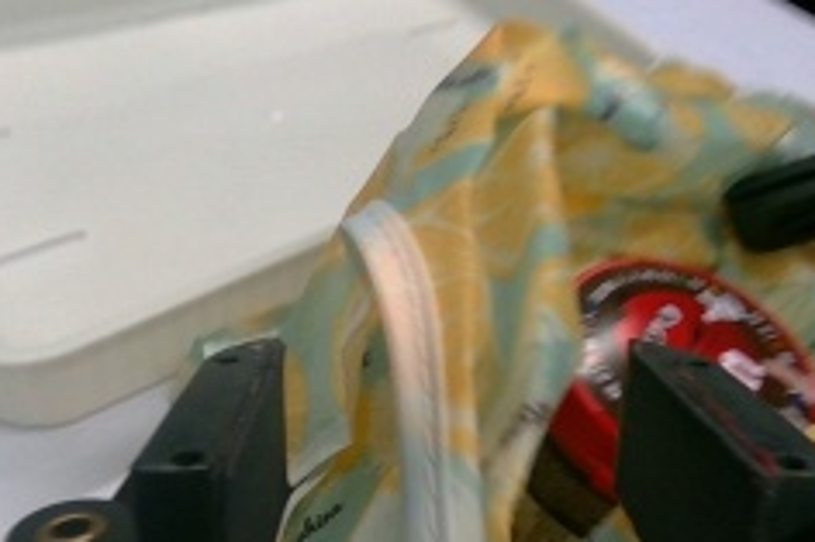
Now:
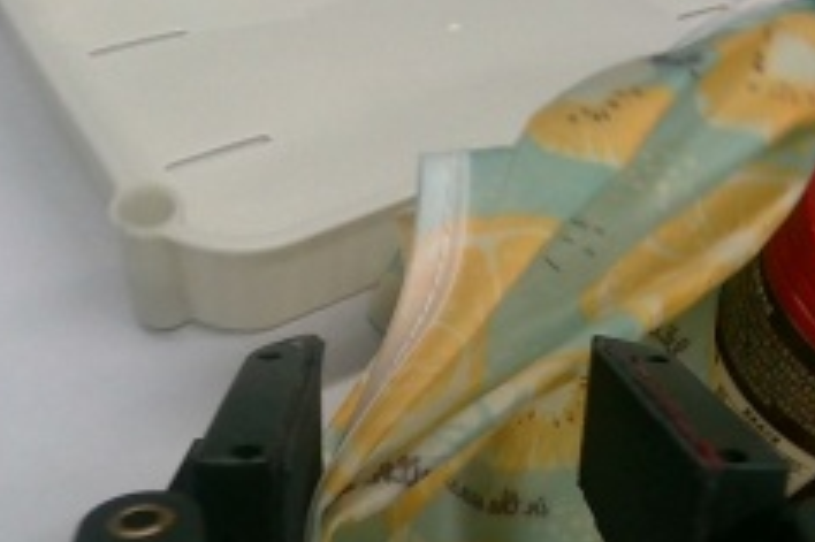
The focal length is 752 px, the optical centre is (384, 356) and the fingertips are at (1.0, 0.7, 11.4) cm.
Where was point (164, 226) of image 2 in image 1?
out of view
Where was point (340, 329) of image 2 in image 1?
[144, 418]
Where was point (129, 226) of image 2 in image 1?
out of view
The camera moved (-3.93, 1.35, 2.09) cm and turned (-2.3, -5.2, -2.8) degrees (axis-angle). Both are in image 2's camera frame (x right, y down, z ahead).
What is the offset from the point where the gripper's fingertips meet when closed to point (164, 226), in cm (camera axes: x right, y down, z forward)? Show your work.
Match in image 1: out of view, so can't triangulate
Estimated depth: about 16.7 cm
Right of the camera = (x - centre x) * depth / focal length = (164 - 384) * 16.7 / 752 = -4.9 cm
Down from the camera = (y - centre y) * depth / focal length = (226 - 356) * 16.7 / 752 = -2.9 cm
From the fingertips = (right, down, depth) - fingertips = (-4.9, -2.9, 16.7) - (1.0, 0.7, 11.4) = (-5.9, -3.6, 5.3) cm
Between the fingers? no
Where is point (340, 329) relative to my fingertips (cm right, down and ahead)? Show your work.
Match in image 1: (144, 418)
Lens distortion: small
Corrected for the turn = (144, 418) rotated by (2.3, 5.2, 2.8) degrees = (216, 377)
Disparity in x = 216 - 340 = -124 px
Pixels from centre = 216 - 384 = -168 px
Depth = (focal length * move right - pixels from centre * move ahead) / disparity = (752 * (-3.93) - (-168) * 2.09) / (-124) = (-2955.36 - (-351.12)) / (-124) = -2604.24 / (-124) = 21.0 cm
Right of the camera = (x - centre x) * depth / focal length = (340 - 384) * 21.0 / 752 = -1.2 cm
Down from the camera = (y - centre y) * depth / focal length = (329 - 356) * 21.0 / 752 = -0.8 cm
From the fingertips = (right, down, depth) - fingertips = (-1.2, -0.8, 21.0) - (1.0, 0.7, 11.4) = (-2.2, -1.5, 9.6) cm
Between the fingers? no
